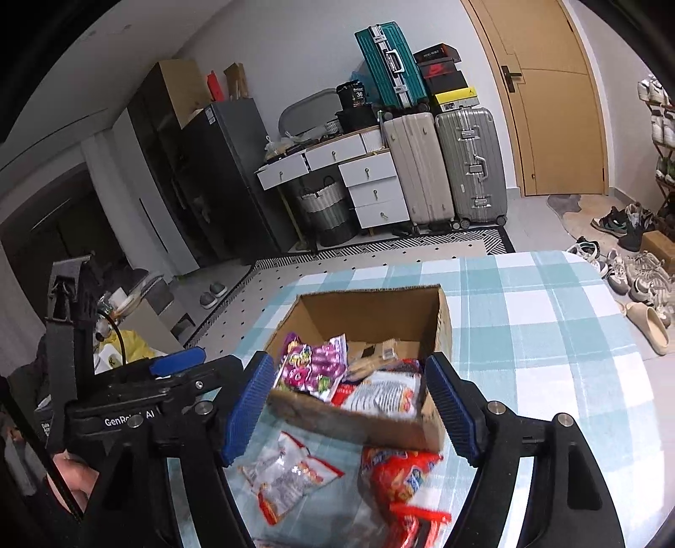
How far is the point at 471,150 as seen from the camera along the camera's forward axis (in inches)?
51.16

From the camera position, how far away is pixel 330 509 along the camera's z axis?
22.4 centimetres

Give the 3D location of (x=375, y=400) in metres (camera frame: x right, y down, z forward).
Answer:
(0.025, 0.109, 0.243)

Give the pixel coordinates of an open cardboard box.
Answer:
[438,320]

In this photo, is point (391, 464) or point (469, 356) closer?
point (391, 464)

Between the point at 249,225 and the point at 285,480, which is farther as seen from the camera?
the point at 249,225

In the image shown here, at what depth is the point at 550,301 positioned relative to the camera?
0.35 meters

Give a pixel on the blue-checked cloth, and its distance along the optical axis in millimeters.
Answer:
[548,320], 325 millimeters

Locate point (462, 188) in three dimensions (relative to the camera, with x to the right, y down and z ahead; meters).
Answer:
(0.725, -0.668, 1.473)

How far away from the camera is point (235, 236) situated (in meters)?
2.51

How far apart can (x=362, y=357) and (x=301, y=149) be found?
1.86m

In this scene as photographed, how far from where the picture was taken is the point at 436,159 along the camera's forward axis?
1415mm

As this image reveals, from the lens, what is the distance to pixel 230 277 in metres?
2.51

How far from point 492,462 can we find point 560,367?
1.073 feet

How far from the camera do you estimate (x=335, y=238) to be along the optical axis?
83.30 inches

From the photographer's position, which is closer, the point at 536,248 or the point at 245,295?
the point at 536,248

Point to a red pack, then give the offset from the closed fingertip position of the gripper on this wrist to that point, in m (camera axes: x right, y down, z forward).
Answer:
[401,476], offset (0.046, 0.134, 0.063)

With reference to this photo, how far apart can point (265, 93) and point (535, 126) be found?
2534 mm

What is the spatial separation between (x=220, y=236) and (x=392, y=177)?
207.8 cm

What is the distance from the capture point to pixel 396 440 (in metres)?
0.23

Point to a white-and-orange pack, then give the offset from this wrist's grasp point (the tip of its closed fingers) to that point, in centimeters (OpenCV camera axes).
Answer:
(287, 476), offset (-7.2, 17.2, 10.3)
